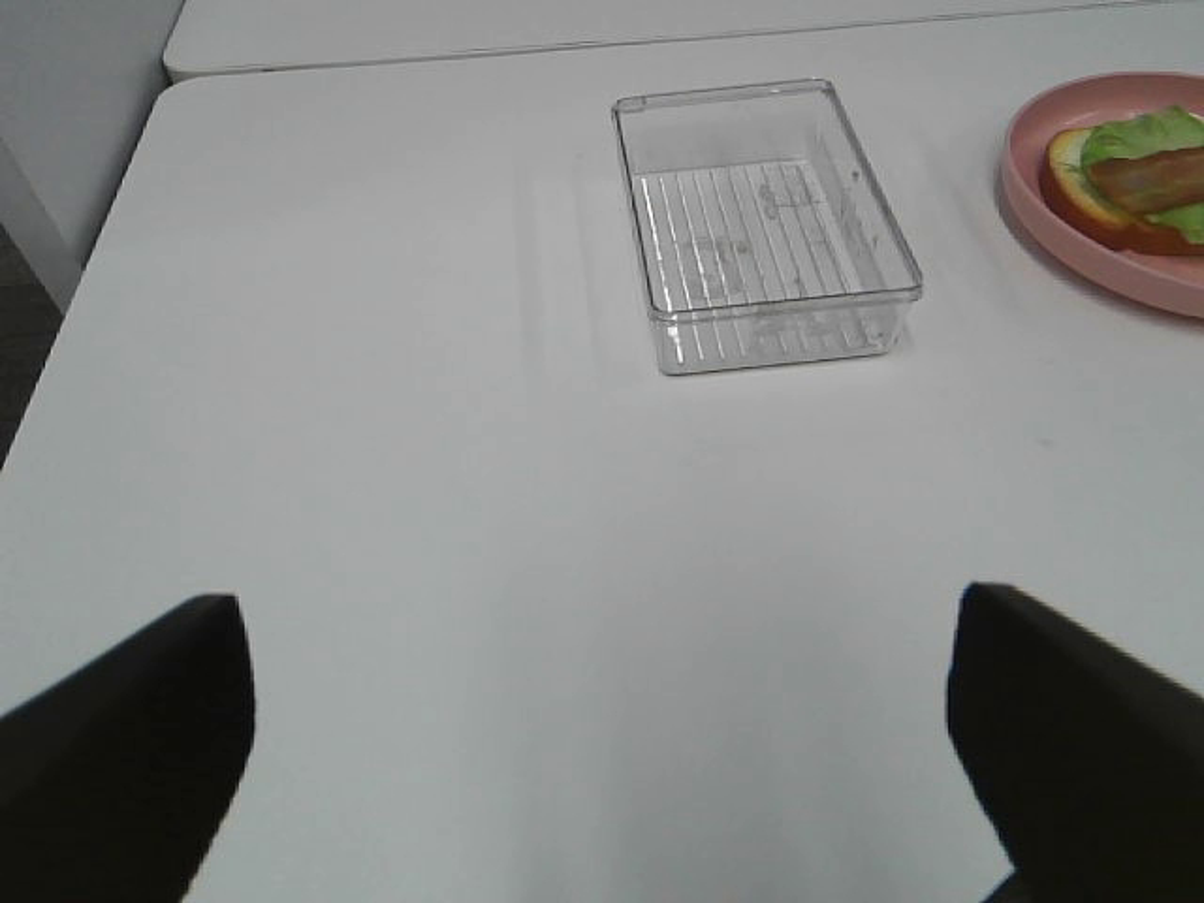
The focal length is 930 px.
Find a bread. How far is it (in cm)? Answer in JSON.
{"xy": [1067, 192], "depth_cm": 52.6}
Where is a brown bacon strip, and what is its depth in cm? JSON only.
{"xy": [1163, 179], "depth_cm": 50.5}
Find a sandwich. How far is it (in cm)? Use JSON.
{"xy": [1122, 179], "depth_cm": 51.3}
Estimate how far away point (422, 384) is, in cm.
48.2
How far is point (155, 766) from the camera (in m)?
0.096
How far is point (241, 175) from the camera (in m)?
0.604
